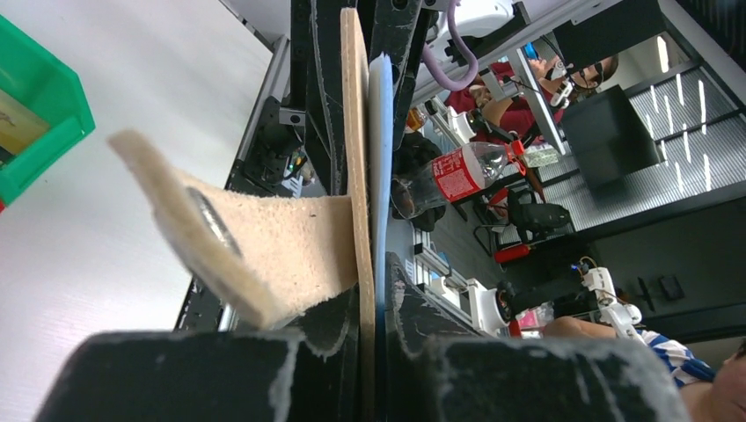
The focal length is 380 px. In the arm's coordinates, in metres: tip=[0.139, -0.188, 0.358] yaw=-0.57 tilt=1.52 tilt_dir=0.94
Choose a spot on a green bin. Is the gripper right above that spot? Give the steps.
Green bin: at (40, 81)
Spot straight below the gripper: (62, 381)
Error right in the image ≈ -0.131 m
Error up in the image ≈ 0.237 m
Image right, in the arm's axes = (cos(yaw), sin(yaw)) = (cos(-0.57), sin(-0.57)) = (0.842, -0.540)
Image up, in the arm's axes = (-sin(yaw), cos(yaw)) = (0.540, 0.842)
Move = error right × image right + error up × image up = -0.131 × (0.842, -0.540) + 0.237 × (0.540, 0.842) = (0.018, 0.270) m
New position = tip + move = (0.139, -0.188) + (0.018, 0.270) = (0.157, 0.082) m
Distance to move = √(0.018² + 0.270²) = 0.271 m
Lined up (within 0.02 m)? 0.271 ≥ 0.02, so no
